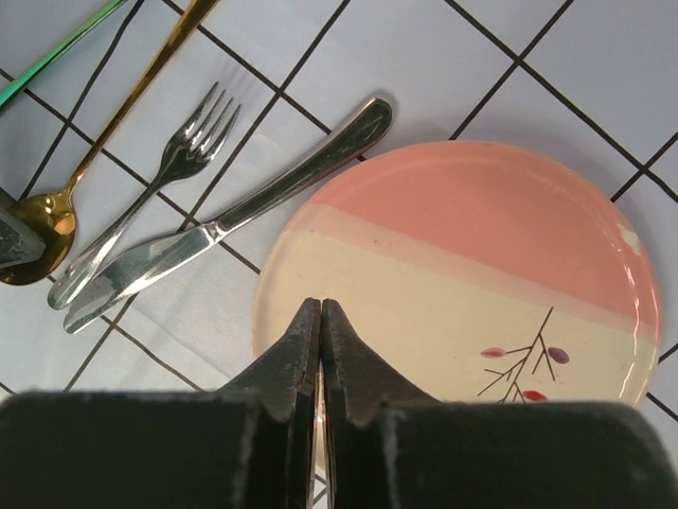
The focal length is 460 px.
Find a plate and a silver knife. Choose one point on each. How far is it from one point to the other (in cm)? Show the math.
Plate: pixel (473, 253), depth ≈ 23.3 cm
Silver knife: pixel (145, 264), depth ≈ 25.6 cm
Offset in the image plane ≈ 17.7 cm
Depth offset = 25.6 - 23.3 = 2.3 cm
Total distance = √(offset in the image plane² + depth offset²) = √(17.7² + 2.3²) = 17.8 cm
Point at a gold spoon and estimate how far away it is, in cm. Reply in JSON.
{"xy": [46, 211], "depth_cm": 25.2}
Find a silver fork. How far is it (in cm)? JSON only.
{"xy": [195, 143], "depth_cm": 24.0}
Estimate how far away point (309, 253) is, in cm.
23.9
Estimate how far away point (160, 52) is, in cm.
23.1
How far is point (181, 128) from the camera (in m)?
0.238
